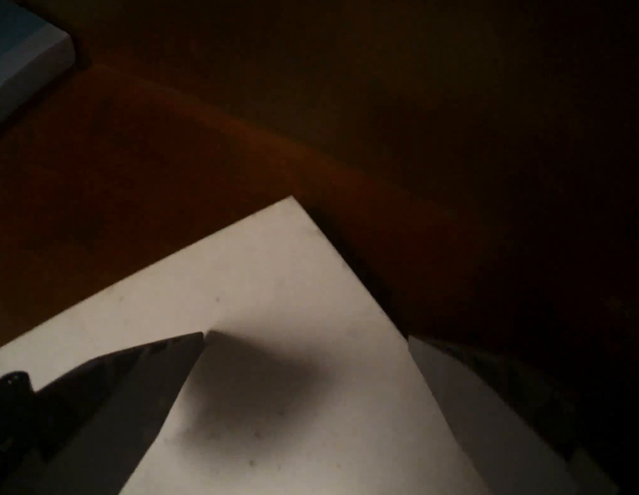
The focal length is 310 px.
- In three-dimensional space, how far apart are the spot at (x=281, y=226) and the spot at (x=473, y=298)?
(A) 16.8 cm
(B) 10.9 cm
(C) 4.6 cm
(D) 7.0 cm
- (B)
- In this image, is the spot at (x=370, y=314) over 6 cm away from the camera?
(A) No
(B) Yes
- (B)
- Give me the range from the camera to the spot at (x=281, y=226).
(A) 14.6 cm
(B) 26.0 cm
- (A)
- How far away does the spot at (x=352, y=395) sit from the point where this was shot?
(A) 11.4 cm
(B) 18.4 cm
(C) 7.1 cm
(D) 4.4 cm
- (A)
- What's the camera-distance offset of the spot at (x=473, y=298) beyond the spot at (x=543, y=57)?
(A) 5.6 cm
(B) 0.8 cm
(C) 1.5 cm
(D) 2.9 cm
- (A)
